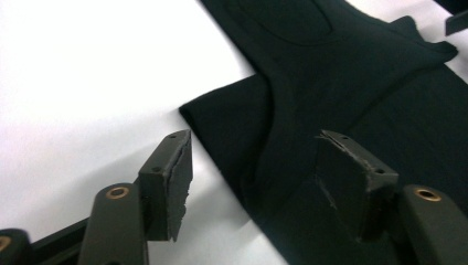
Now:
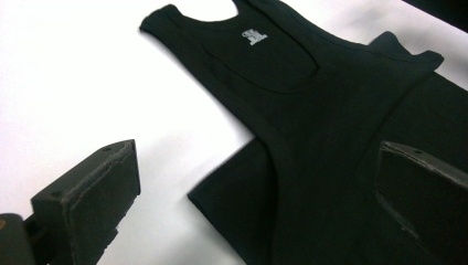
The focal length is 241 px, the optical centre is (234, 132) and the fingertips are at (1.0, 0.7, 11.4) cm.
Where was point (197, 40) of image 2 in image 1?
out of view
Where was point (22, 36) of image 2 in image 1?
out of view
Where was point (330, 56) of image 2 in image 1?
[346, 23]
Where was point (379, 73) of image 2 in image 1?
[391, 49]
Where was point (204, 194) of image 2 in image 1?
[197, 110]
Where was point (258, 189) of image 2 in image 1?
[253, 116]
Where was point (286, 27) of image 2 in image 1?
out of view
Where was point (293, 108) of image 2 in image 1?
[300, 57]
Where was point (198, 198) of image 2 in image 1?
[190, 111]
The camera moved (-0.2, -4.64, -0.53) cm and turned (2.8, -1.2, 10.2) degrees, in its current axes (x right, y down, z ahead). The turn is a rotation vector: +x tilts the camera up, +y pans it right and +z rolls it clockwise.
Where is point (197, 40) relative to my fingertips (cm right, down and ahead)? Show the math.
In image 1: out of view, so can't triangulate
Depth by eye: about 26.1 cm
Right of the camera = (x - centre x) * depth / focal length = (197 - 234) * 26.1 / 241 = -4.0 cm
Down from the camera = (y - centre y) * depth / focal length = (40 - 132) * 26.1 / 241 = -10.0 cm
Offset = (right, down, depth) - fingertips = (-4.0, -10.0, 26.1) - (1.0, 0.7, 11.4) = (-5.0, -10.7, 14.7) cm
Would the fingertips close on that exact spot? no
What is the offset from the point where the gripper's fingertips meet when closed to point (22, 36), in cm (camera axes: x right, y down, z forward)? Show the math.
In image 1: out of view, so can't triangulate
Depth by eye: about 21.7 cm
Right of the camera: about -19.3 cm
Down from the camera: about -8.7 cm
Offset = (right, down, depth) - fingertips = (-19.3, -8.7, 21.7) - (1.0, 0.7, 11.4) = (-20.3, -9.4, 10.3) cm
Would the fingertips close on that exact spot? no
